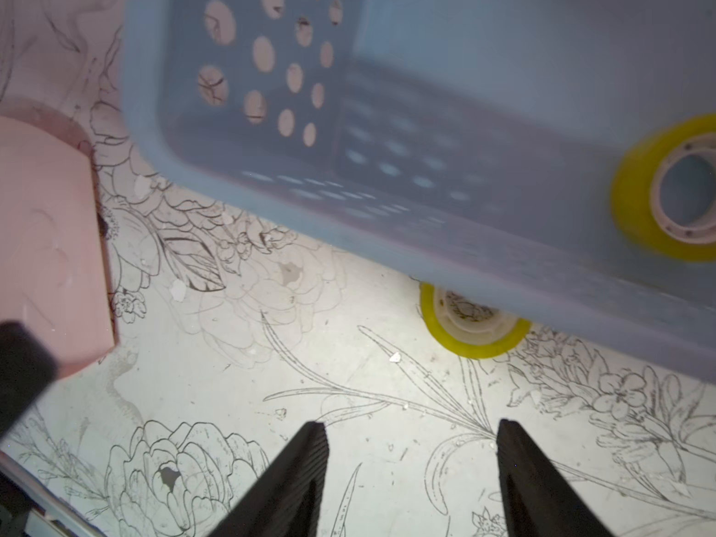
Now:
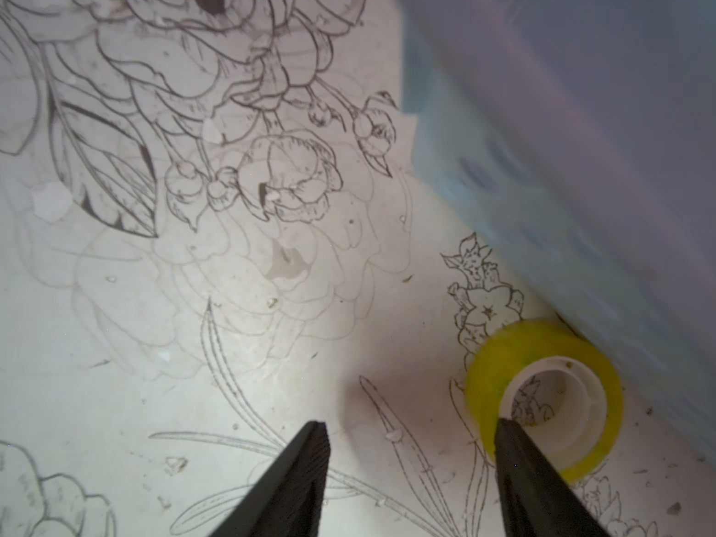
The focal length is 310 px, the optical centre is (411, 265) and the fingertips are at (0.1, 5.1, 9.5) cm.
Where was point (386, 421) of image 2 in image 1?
[386, 350]
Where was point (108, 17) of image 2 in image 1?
[165, 186]
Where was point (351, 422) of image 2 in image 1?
[365, 357]
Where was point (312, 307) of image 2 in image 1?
[313, 293]
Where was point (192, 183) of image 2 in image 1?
[229, 250]
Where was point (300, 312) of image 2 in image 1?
[308, 299]
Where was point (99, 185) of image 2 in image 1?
[192, 272]
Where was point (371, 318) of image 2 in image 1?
[348, 285]
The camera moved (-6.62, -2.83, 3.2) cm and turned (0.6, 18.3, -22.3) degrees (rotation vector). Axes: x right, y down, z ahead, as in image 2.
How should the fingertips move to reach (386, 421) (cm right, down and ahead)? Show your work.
Same point in image 1: (386, 350)
Lens distortion: small
With the camera's turn undone = (386, 350) rotated by (-0.6, -18.3, 22.3) degrees = (247, 324)
Disparity in x = 247 − 386 = -139 px
Pixels from centre = 247 − 411 = -164 px
Depth = (focal length × move right − pixels from centre × move ahead) / disparity = (310 × (-6.62) − (-164) × 3.2) / (-139) = (-2052.2 − (-524.8)) / (-139) = -1527.4 / (-139) = 11.0 cm
Right of the camera ≈ -0.9 cm
Down from the camera ≈ 5.1 cm
From the fingertips = (right, down, depth) − fingertips = (-0.9, 5.1, 11.0) − (0.1, 5.1, 9.5) = (-1.0, 0.0, 1.5) cm
Would closing now pinch that exact spot? maybe
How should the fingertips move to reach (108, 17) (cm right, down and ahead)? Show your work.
Same point in image 1: (165, 186)
Lens distortion: small
With the camera's turn undone = (165, 186) rotated by (-0.6, -18.3, 22.3) degrees = (23, 16)
Disparity in x = 23 − 108 = -85 px
Pixels from centre = 23 − 411 = -388 px
Depth = (focal length × move right − pixels from centre × move ahead) / disparity = (310 × (-6.62) − (-388) × 3.2) / (-85) = (-2052.2 − (-1241.6)) / (-85) = -810.6 / (-85) = 9.5 cm
Right of the camera ≈ -9.4 cm
Down from the camera ≈ -7.2 cm
From the fingertips = (right, down, depth) − fingertips = (-9.4, -7.2, 9.5) − (0.1, 5.1, 9.5) = (-9.5, -12.3, 0.0) cm
Would closing now pinch that exact spot? no
